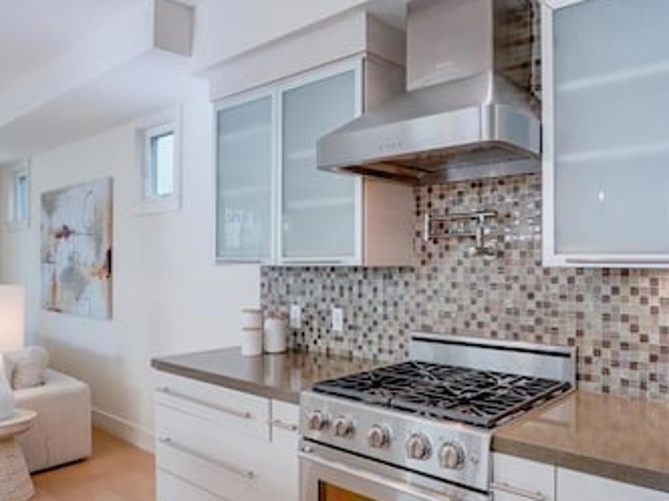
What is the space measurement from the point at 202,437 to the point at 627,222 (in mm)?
1927

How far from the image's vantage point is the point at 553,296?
200cm

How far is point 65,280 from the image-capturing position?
548cm

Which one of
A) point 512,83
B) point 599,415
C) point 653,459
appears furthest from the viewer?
point 512,83

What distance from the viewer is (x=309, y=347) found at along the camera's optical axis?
2.98 metres

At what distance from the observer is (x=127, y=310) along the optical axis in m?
4.62

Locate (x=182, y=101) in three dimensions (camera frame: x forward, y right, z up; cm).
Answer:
(388, -95, 97)

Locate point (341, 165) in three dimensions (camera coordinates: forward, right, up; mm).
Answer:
(2138, 41, 316)

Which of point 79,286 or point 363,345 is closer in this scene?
point 363,345

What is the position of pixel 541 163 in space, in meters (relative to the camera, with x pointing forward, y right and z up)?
(1.92, 0.74, 0.31)

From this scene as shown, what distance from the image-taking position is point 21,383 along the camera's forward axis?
4096 mm

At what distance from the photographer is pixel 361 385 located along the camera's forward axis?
2.01 metres

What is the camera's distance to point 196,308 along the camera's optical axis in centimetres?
389

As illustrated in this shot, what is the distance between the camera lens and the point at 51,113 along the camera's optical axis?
4330mm

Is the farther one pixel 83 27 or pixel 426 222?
pixel 83 27

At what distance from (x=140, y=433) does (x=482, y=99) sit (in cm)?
377

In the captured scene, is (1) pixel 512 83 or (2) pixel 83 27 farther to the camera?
(2) pixel 83 27

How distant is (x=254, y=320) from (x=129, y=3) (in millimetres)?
1743

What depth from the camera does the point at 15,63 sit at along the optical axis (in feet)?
13.7

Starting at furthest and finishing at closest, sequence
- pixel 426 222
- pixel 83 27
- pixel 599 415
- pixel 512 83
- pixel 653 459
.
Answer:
pixel 83 27 > pixel 426 222 > pixel 512 83 > pixel 599 415 > pixel 653 459

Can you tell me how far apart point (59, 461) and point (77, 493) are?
527 millimetres

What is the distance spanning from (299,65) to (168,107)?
180 cm

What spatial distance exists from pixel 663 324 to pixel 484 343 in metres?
0.68
